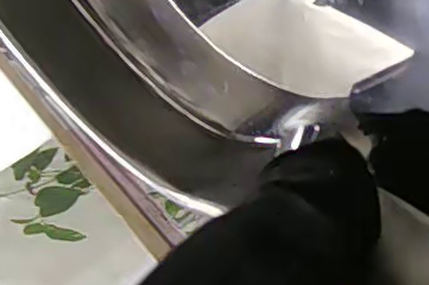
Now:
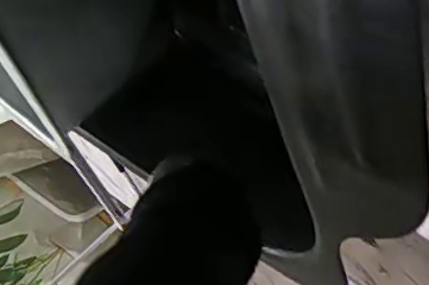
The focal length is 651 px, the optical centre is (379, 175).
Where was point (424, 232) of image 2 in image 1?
out of view
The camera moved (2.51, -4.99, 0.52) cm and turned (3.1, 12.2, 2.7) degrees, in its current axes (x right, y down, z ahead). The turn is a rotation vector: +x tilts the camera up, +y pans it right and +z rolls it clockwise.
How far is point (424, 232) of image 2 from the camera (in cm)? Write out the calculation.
Same point in image 1: out of view, so can't triangulate
Depth: about 27.0 cm
